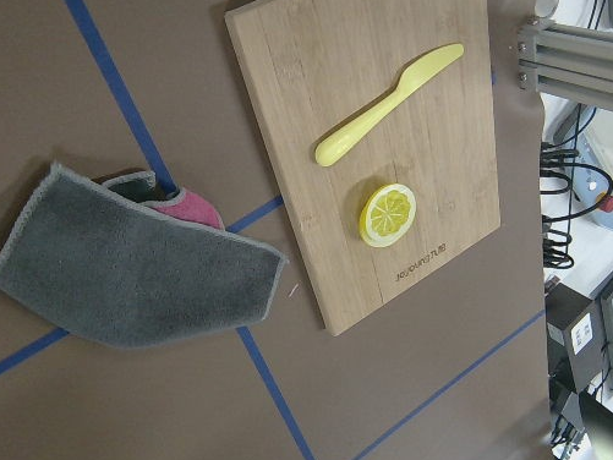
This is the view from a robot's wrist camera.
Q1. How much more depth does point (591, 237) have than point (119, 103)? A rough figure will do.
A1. 60 cm

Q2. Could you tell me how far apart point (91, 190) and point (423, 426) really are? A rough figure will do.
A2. 57 cm

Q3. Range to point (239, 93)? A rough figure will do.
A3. 43 cm

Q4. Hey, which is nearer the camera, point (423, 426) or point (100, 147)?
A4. point (100, 147)

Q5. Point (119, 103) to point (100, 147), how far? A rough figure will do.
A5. 3 cm

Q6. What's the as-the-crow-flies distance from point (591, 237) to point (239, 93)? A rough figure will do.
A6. 80 cm

